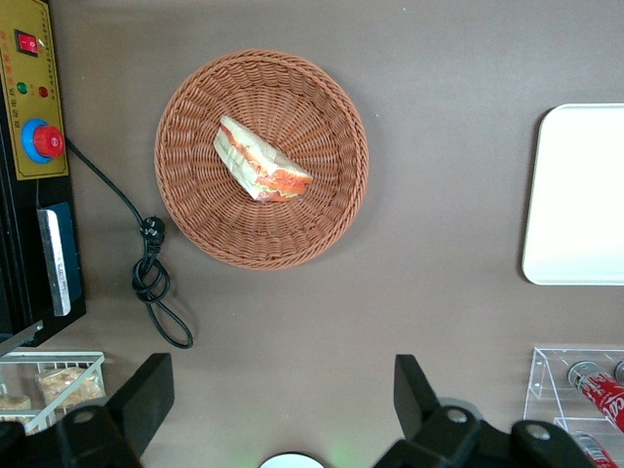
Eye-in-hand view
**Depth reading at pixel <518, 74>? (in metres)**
0.518

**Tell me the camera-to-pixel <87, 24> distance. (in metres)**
0.529

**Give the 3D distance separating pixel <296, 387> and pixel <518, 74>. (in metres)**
0.590

